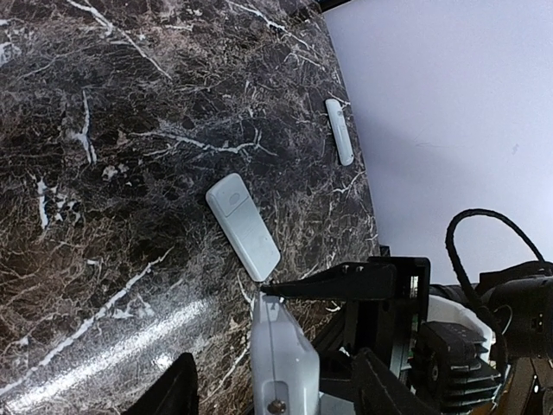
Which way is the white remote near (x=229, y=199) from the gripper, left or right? left
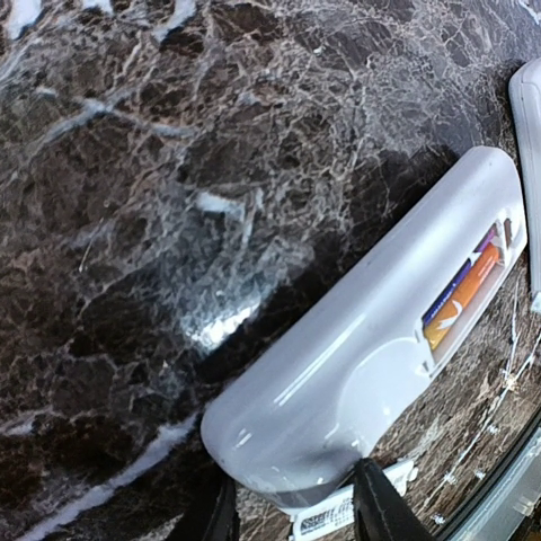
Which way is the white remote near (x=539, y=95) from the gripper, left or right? right
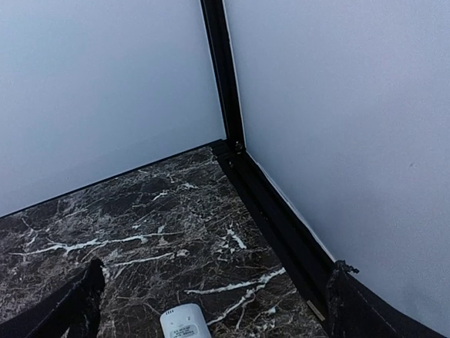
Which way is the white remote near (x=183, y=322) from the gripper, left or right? left
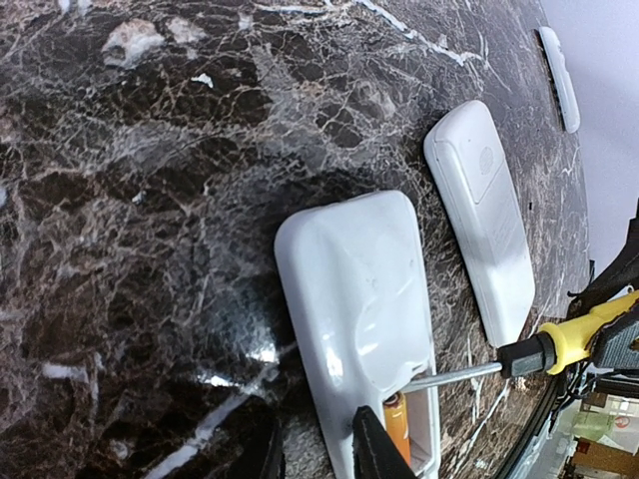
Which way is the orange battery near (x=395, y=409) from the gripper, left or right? right
